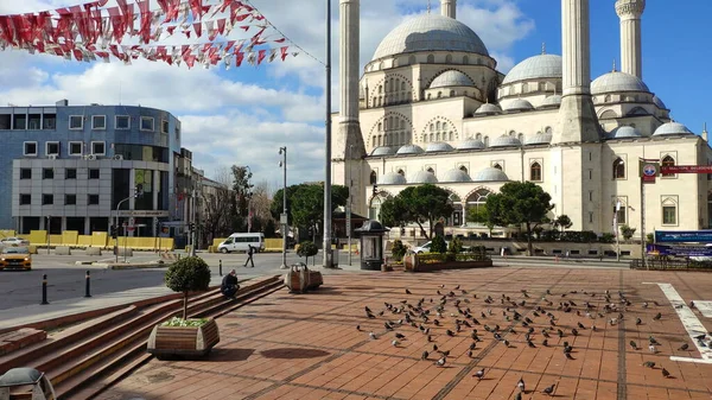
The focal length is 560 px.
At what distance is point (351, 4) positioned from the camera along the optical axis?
62.5 m

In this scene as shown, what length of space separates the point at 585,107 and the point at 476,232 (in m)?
15.3

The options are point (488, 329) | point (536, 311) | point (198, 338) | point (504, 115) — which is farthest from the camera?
point (504, 115)

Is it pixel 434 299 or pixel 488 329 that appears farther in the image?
pixel 434 299

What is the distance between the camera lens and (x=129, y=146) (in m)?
53.1

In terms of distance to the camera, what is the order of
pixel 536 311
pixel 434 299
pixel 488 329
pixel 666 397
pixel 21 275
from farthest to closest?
1. pixel 21 275
2. pixel 434 299
3. pixel 536 311
4. pixel 488 329
5. pixel 666 397

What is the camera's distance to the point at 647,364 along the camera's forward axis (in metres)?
8.18

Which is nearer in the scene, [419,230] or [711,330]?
[711,330]

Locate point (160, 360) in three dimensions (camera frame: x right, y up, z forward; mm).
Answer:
(-2988, -2452, 8633)

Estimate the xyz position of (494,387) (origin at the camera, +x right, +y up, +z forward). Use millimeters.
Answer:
(1800, -2441, 7344)

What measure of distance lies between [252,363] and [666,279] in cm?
1981

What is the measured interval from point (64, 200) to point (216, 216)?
1495 centimetres

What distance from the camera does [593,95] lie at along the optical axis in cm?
5947

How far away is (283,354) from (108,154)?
49365 mm

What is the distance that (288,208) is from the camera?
63.7 metres

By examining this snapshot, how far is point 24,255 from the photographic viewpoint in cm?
2634

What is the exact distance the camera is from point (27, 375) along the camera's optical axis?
15.4ft

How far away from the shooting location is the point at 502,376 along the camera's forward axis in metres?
7.82

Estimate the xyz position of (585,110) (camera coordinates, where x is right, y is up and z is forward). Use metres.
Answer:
(20.88, 8.09, 51.28)

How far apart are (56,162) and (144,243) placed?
599 inches

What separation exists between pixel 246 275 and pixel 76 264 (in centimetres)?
1420

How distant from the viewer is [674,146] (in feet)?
161

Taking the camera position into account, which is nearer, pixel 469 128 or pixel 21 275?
pixel 21 275
